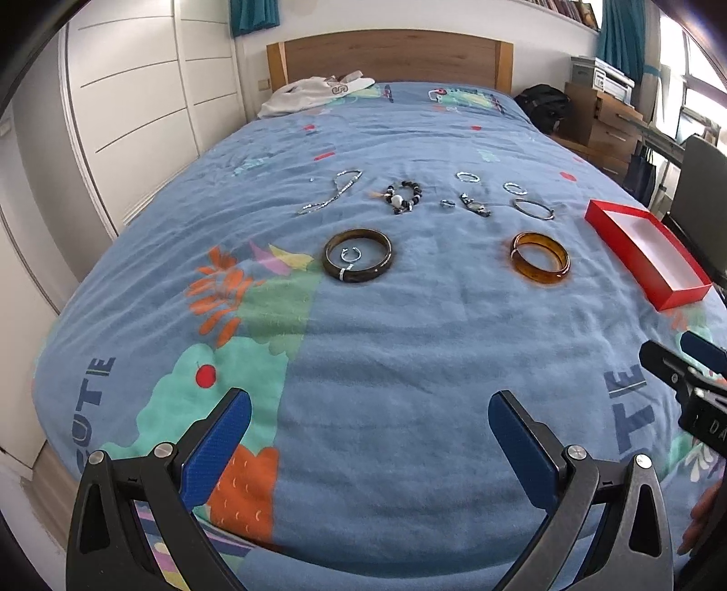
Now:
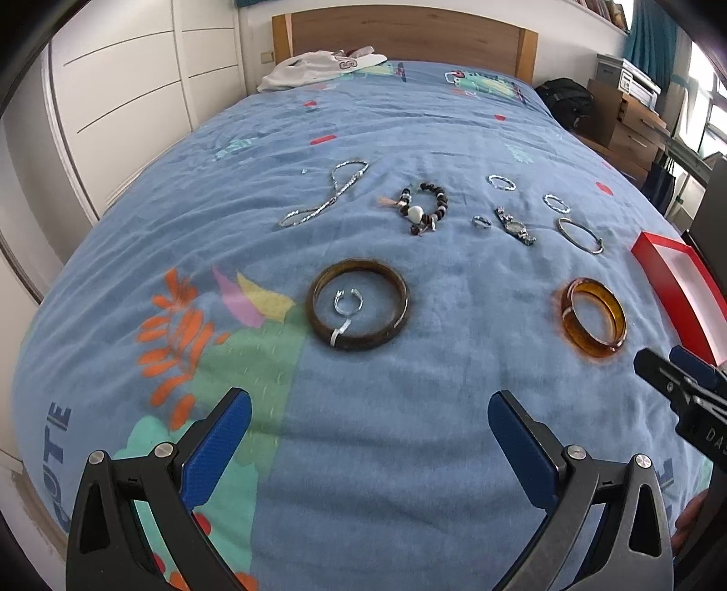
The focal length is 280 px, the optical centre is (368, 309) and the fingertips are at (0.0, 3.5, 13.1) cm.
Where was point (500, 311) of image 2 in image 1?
[460, 255]
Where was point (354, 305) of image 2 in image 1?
[355, 256]
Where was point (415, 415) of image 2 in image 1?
[399, 314]
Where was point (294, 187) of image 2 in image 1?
[305, 190]
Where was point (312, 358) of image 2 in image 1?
[327, 286]
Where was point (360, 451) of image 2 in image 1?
[362, 336]
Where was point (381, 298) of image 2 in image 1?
[374, 251]
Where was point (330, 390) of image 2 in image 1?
[339, 303]
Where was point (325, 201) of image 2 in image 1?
[330, 197]
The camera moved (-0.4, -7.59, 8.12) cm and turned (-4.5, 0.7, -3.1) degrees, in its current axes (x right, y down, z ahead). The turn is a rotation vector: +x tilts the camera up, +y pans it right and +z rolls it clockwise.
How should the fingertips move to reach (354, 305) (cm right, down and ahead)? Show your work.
In image 1: (355, 256)
Lens distortion: small
Corrected for the turn = (355, 256) rotated by (4.5, -0.7, 3.1) degrees = (355, 232)
Disparity in y = 232 - 305 = -73 px
Pixels from centre = 232 - 309 = -77 px
Depth = (focal length * move down - pixels from centre * move ahead) / disparity = (280 * (-7.59) - (-77) * 8.12) / (-73) = (-2125.2 - (-625.24)) / (-73) = -1499.96 / (-73) = 20.5 cm
Right of the camera = (x - centre x) * depth / focal length = (354 - 368) * 20.5 / 280 = -1.0 cm
Down from the camera = (y - centre y) * depth / focal length = (305 - 309) * 20.5 / 280 = -0.3 cm
From the fingertips = (right, down, depth) - fingertips = (-1.0, -0.3, 20.5) - (0.0, 3.5, 13.1) = (-1.0, -3.8, 7.4) cm
If I closed now, would that point be between the fingertips? no
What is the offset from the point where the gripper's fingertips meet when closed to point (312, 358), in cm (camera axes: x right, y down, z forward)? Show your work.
In image 1: (327, 286)
Lens distortion: small
Corrected for the turn = (327, 286) rotated by (4.5, -0.7, 3.1) degrees = (325, 261)
Disparity in y = 261 - 358 = -97 px
Pixels from centre = 261 - 309 = -48 px
Depth = (focal length * move down - pixels from centre * move ahead) / disparity = (280 * (-7.59) - (-48) * 8.12) / (-97) = (-2125.2 - (-389.76)) / (-97) = -1735.44 / (-97) = 17.9 cm
Right of the camera = (x - centre x) * depth / focal length = (312 - 368) * 17.9 / 280 = -3.6 cm
Down from the camera = (y - centre y) * depth / focal length = (358 - 309) * 17.9 / 280 = 3.1 cm
From the fingertips = (right, down, depth) - fingertips = (-3.6, 3.1, 17.9) - (0.0, 3.5, 13.1) = (-3.6, -0.4, 4.8) cm
If I closed now, would that point be between the fingertips? no
